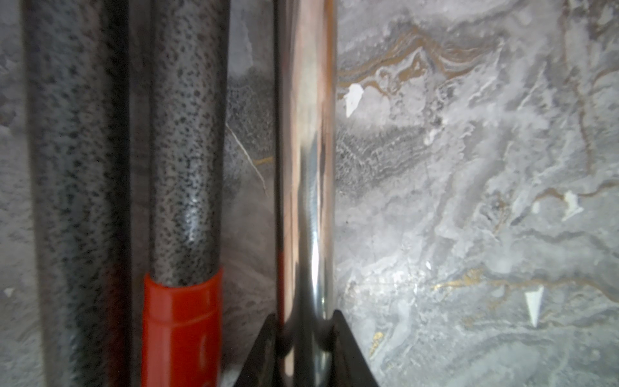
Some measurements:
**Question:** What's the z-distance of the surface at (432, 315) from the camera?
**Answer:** 4.0 inches

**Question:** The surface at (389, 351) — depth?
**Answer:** 4.0 inches

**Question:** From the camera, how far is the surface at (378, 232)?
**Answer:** 3.8 inches

